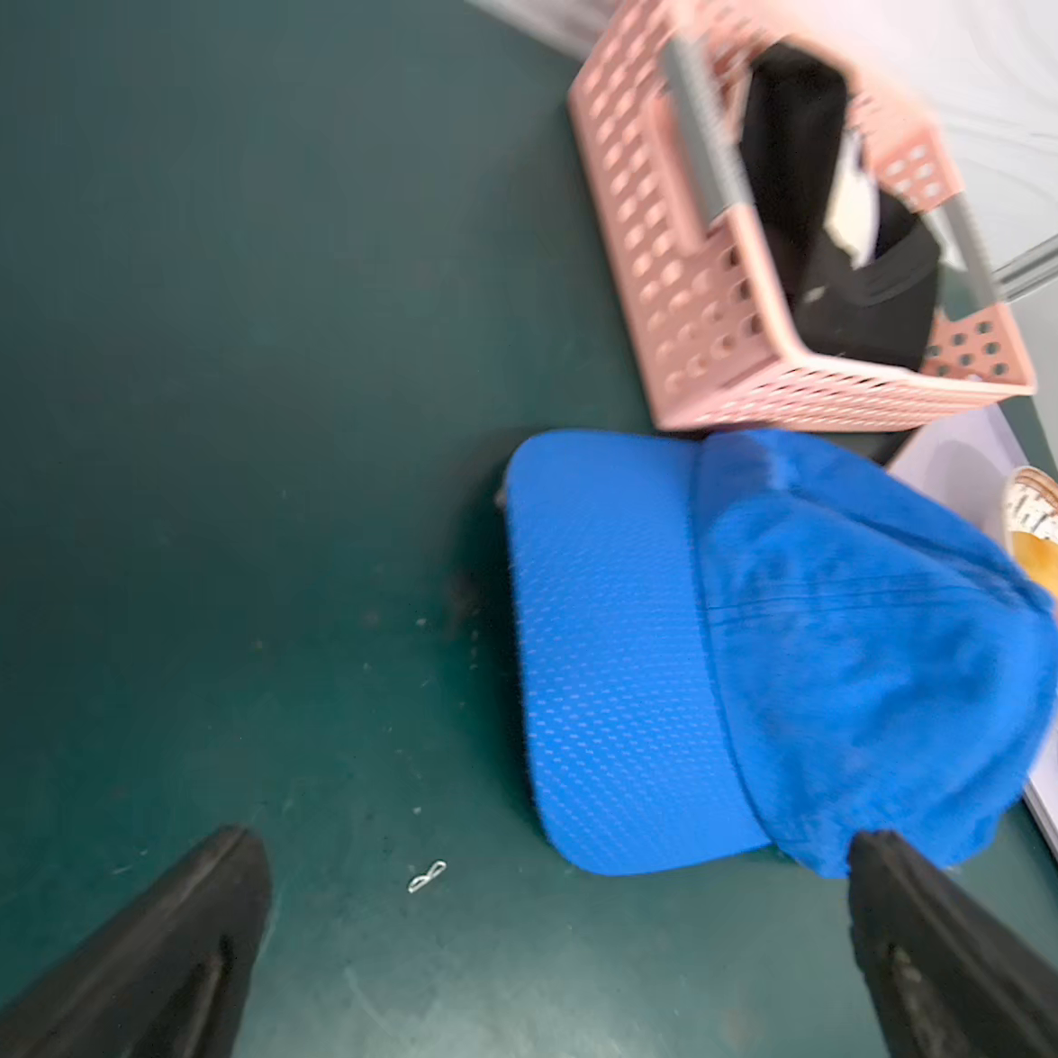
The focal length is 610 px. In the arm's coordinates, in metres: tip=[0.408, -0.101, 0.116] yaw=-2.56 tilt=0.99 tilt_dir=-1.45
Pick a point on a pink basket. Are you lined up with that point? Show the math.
Pink basket: pixel (729, 369)
Spot straight below the gripper: (354, 825)
Offset right in the image ≈ 0.122 m
Offset up in the image ≈ 0.162 m
Image right, in the arm's axes = (cos(yaw), sin(yaw)) = (cos(-2.56), sin(-2.56)) = (-0.836, -0.549)
Image up, in the arm's axes = (-sin(yaw), cos(yaw)) = (0.549, -0.836)
Move = offset right * image right + offset up * image up = 0.122 * (-0.836, -0.549) + 0.162 * (0.549, -0.836) = (-0.013, -0.202) m
Target = tip + move = (0.408, -0.101) + (-0.013, -0.202) = (0.395, -0.303) m
Distance to move = sqrt((-0.013)^2 + (-0.202)^2) = 0.202 m
Lined up (within 0.02 m)? 0.202 >= 0.02, so no
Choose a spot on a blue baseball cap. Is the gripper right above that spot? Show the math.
Blue baseball cap: pixel (790, 646)
Spot straight below the gripper: (354, 825)
Offset right in the image ≈ 0.135 m
Offset up in the image ≈ 0.052 m
Image right, in the arm's axes = (cos(yaw), sin(yaw)) = (cos(-2.56), sin(-2.56)) = (-0.836, -0.549)
Image up, in the arm's axes = (-sin(yaw), cos(yaw)) = (0.549, -0.836)
Move = offset right * image right + offset up * image up = 0.135 * (-0.836, -0.549) + 0.052 * (0.549, -0.836) = (-0.084, -0.118) m
Target = tip + move = (0.408, -0.101) + (-0.084, -0.118) = (0.324, -0.219) m
Distance to move = sqrt((-0.084)^2 + (-0.118)^2) = 0.145 m
Lined up (within 0.02 m)? 0.145 >= 0.02, so no
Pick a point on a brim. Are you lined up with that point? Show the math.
Brim: pixel (639, 793)
Spot straight below the gripper: (354, 825)
Offset right in the image ≈ 0.090 m
Offset up in the image ≈ 0.006 m
Image right, in the arm's axes = (cos(yaw), sin(yaw)) = (cos(-2.56), sin(-2.56)) = (-0.836, -0.549)
Image up, in the arm's axes = (-sin(yaw), cos(yaw)) = (0.549, -0.836)
Move = offset right * image right + offset up * image up = 0.090 * (-0.836, -0.549) + 0.006 * (0.549, -0.836) = (-0.072, -0.054) m
Target = tip + move = (0.408, -0.101) + (-0.072, -0.054) = (0.336, -0.155) m
Distance to move = sqrt((-0.072)^2 + (-0.054)^2) = 0.090 m
Lined up (within 0.02 m)? 0.090 >= 0.02, so no
